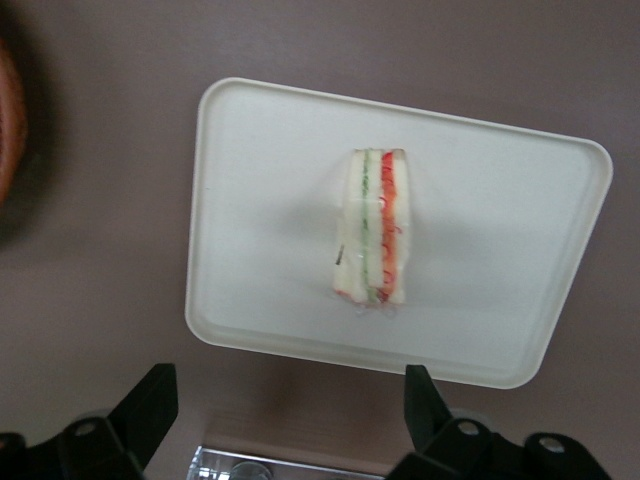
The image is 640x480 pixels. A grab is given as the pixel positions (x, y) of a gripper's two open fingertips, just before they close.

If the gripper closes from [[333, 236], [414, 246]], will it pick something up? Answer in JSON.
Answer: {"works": true}

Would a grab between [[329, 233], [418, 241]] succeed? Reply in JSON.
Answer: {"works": true}

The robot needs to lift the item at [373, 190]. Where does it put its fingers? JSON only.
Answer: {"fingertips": [[331, 226], [416, 232]]}

